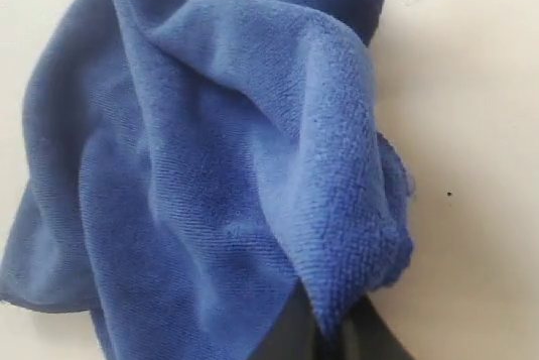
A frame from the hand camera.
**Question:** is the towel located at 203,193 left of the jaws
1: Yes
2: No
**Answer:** 1

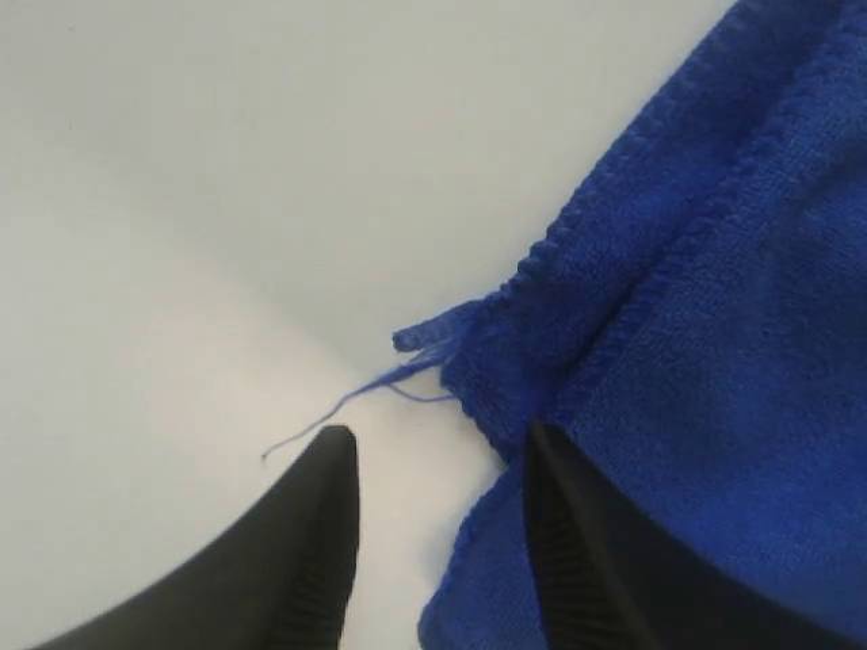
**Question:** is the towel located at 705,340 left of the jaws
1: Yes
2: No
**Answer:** 2

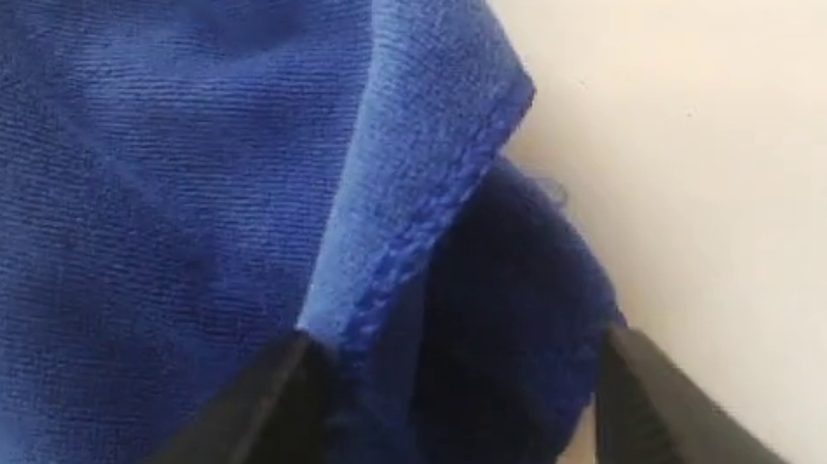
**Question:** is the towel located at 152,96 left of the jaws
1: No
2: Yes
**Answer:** 2

